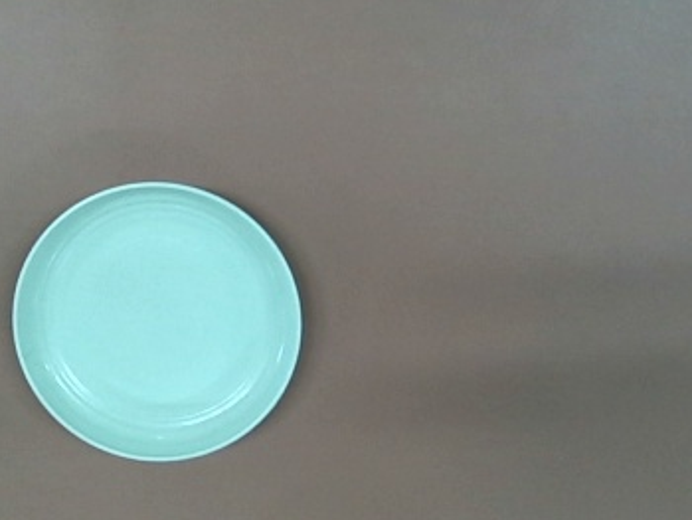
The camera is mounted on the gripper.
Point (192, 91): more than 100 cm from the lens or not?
no
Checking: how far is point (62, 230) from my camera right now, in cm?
49.9
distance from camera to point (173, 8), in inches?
19.7
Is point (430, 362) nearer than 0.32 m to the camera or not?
no
